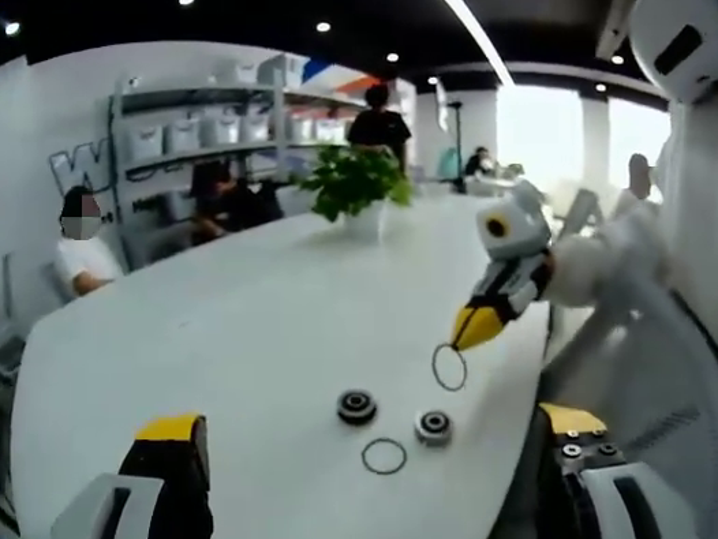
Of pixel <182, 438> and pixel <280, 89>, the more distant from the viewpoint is pixel <280, 89>.
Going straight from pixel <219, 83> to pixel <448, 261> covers 218.4 cm.
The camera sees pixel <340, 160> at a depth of 90.3 cm.
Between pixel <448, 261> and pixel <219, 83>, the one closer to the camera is pixel <448, 261>.
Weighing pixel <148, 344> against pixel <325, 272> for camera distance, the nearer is pixel <148, 344>.
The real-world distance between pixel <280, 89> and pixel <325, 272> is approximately 228.5 cm.
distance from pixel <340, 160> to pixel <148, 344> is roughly 76.5 cm
